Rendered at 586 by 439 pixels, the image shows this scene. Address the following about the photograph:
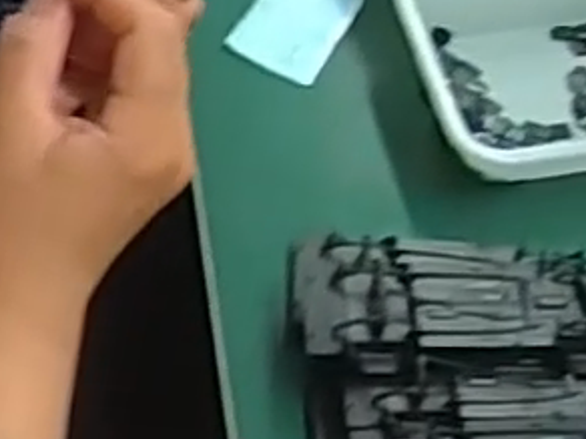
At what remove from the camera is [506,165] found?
2.806 ft

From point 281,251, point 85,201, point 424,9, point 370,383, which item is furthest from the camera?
point 424,9

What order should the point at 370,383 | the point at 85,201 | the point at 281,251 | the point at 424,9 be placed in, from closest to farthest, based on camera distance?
the point at 85,201 → the point at 370,383 → the point at 281,251 → the point at 424,9

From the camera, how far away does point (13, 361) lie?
0.423 metres

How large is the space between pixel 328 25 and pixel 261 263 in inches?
8.55

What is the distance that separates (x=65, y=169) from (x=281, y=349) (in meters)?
0.391

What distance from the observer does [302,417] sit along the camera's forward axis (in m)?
0.757

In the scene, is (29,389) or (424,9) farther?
(424,9)

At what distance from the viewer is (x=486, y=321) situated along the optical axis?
2.445 feet

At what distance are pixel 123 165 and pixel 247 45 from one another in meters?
0.517

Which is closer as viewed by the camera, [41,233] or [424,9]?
[41,233]

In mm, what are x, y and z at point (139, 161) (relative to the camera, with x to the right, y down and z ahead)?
(-51, -19, 413)

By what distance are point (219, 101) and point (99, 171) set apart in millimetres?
491

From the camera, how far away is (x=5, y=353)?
422mm

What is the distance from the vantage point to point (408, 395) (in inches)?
28.67

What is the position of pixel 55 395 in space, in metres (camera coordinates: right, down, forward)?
(-0.084, 0.063, 0.435)

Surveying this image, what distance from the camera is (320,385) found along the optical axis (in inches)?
29.75

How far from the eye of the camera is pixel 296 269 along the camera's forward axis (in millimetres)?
806

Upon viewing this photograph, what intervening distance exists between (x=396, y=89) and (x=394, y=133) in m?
0.033

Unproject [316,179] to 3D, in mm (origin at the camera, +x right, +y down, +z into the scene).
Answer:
(16, -27, 849)

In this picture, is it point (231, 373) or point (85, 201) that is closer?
point (85, 201)

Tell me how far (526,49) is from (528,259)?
0.207 metres

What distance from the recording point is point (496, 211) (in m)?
0.902
